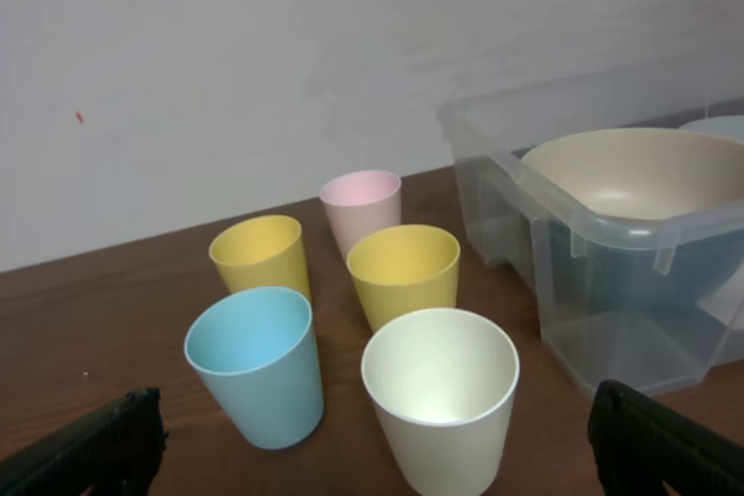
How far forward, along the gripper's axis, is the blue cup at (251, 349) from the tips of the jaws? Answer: Roughly 17.2 centimetres.
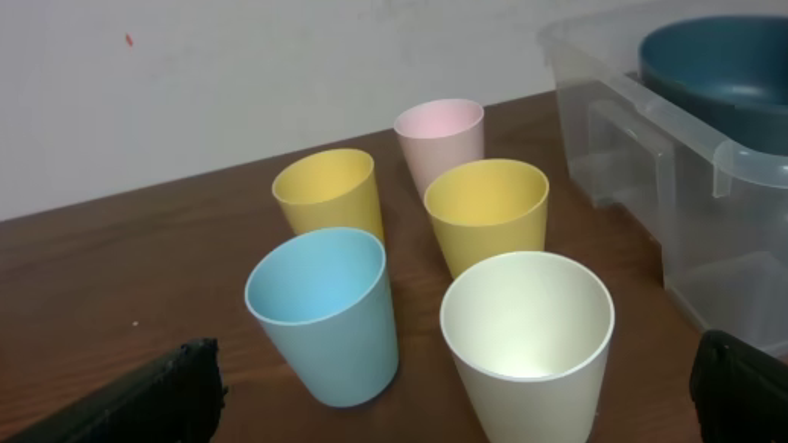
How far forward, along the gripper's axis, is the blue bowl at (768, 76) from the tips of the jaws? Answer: Roughly 30.2 centimetres.
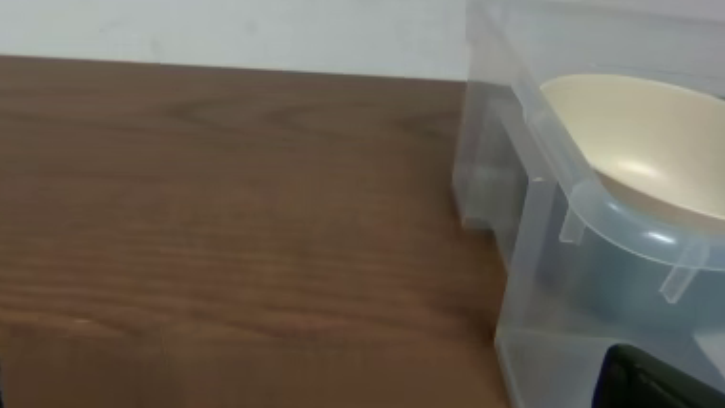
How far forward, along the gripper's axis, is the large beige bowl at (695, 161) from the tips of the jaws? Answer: Roughly 28.7 centimetres.
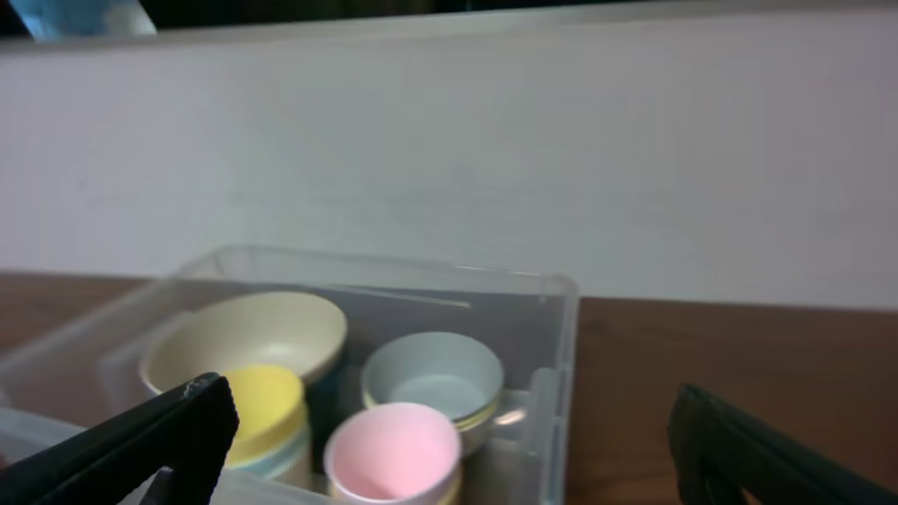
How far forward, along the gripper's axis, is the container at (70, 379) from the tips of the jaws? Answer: Roughly 19.7 centimetres.
